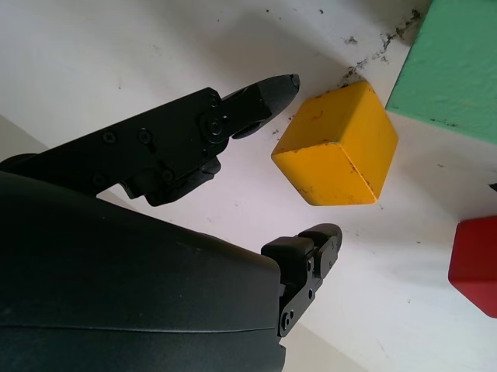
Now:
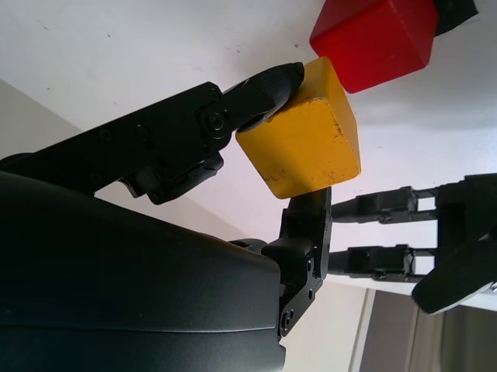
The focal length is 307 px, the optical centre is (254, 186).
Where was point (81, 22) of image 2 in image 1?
[212, 196]
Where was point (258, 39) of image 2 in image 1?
[377, 234]
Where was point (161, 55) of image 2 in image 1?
[279, 226]
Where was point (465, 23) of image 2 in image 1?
out of view
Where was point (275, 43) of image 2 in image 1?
[394, 239]
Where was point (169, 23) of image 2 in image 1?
[291, 211]
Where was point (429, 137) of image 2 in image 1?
out of view
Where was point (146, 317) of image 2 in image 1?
on the gripper
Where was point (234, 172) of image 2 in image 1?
[332, 310]
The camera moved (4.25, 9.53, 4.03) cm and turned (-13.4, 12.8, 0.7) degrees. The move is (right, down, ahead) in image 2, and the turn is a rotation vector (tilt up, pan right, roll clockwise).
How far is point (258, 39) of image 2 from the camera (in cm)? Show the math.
Same point in image 1: (377, 234)
Lens distortion: small
Corrected for the turn = (377, 234) rotated by (13.4, -12.8, -0.7) degrees = (302, 160)
Parallax in y = 160 - 39 = 121 px
Pixels from centre = 160 - 186 = -26 px
Depth = (focal length * move down - pixels from centre * move ahead) / parallax = (307 * 9.53 - (-26) * 4.03) / 121 = (2925.71 - (-104.78)) / 121 = 3030.49 / 121 = 25.0 cm
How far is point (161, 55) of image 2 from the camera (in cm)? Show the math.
Same point in image 1: (279, 226)
Lens distortion: small
Corrected for the turn = (279, 226) rotated by (13.4, -12.8, -0.7) degrees = (210, 154)
Parallax in y = 154 - 55 = 99 px
Pixels from centre = 154 - 186 = -32 px
Depth = (focal length * move down - pixels from centre * move ahead) / parallax = (307 * 9.53 - (-32) * 4.03) / 99 = (2925.71 - (-128.96)) / 99 = 3054.67 / 99 = 30.9 cm
